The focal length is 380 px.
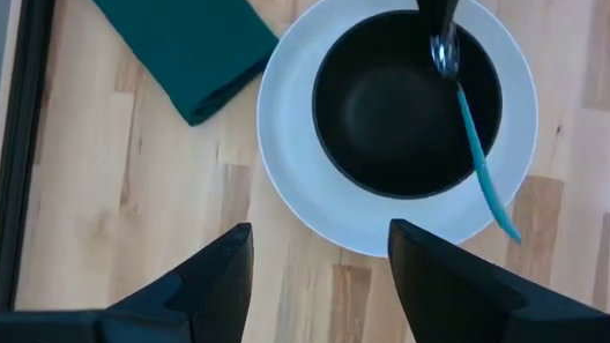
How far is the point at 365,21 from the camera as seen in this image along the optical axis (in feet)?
0.988

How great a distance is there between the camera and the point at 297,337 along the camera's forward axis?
1.229 feet

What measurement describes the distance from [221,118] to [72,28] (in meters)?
0.180

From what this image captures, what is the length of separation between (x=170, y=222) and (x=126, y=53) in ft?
0.582

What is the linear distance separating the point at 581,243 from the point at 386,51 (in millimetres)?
276

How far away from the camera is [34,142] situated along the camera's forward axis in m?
0.361

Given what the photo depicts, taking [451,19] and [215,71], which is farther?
[215,71]

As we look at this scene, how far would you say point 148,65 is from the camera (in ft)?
1.158

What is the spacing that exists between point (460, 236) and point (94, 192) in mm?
363

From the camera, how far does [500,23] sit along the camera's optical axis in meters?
0.362

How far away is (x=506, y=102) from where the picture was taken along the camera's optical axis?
0.372 meters

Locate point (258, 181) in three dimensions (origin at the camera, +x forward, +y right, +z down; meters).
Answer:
(0.375, -0.048, 0.011)

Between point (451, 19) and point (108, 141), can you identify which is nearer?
point (451, 19)

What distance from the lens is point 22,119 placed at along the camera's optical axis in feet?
1.151

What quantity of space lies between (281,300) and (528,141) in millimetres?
283

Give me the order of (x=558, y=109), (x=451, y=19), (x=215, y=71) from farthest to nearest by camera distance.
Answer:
(x=558, y=109) > (x=215, y=71) > (x=451, y=19)

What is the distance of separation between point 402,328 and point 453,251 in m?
0.332

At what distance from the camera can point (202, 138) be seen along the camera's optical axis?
1.222 ft

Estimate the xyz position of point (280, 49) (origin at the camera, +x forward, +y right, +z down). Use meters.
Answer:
(0.355, -0.024, -0.116)

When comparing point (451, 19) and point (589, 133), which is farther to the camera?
point (589, 133)

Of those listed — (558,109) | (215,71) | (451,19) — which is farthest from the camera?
(558,109)

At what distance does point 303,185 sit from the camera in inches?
14.64

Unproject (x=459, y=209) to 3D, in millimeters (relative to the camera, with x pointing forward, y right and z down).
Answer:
(373, 150, 37)
